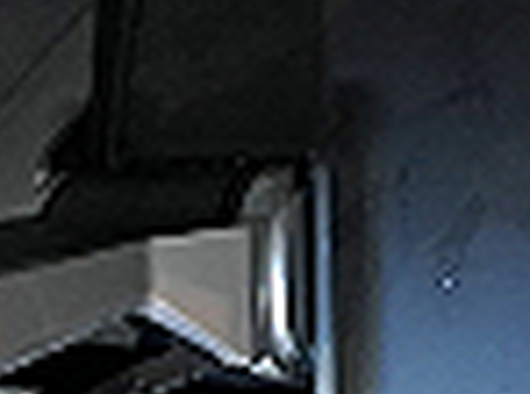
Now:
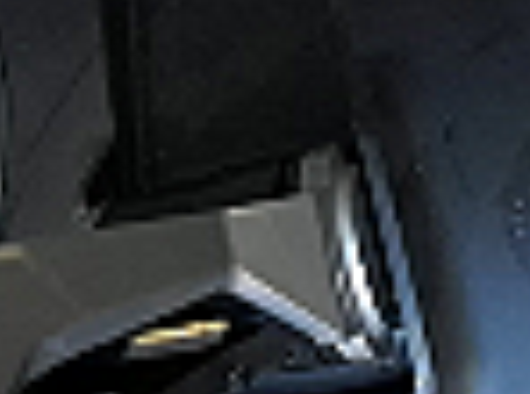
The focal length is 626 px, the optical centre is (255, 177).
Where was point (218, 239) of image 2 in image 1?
[138, 268]
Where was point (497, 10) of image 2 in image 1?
[476, 66]
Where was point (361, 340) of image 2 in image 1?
[269, 361]
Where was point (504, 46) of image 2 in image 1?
[474, 103]
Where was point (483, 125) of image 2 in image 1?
[436, 174]
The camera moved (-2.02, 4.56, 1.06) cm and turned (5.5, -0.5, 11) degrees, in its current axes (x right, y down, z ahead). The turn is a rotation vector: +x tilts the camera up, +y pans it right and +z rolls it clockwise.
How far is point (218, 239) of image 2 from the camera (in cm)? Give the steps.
In image 1: (138, 268)
Lens distortion: small
Corrected for the turn = (138, 268) rotated by (-5.5, 0.5, -11) degrees = (167, 351)
Parallax in y = 351 - 239 = 112 px
Pixels from centre = 351 - 177 = 174 px
Depth = (focal length × move down - pixels from centre × move ahead) / parallax = (626 × 4.56 - 174 × 1.06) / 112 = (2854.56 - 184.44) / 112 = 2670.12 / 112 = 23.8 cm
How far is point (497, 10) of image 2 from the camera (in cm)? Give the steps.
In image 1: (476, 66)
Lens distortion: small
Corrected for the turn = (476, 66) rotated by (-5.5, 0.5, -11) degrees = (459, 87)
Parallax in y = 87 - 10 = 77 px
Pixels from centre = 87 - 177 = -90 px
Depth = (focal length × move down - pixels from centre × move ahead) / parallax = (626 × 4.56 - (-90) × 1.06) / 77 = (2854.56 - (-95.4)) / 77 = 2949.96 / 77 = 38.3 cm
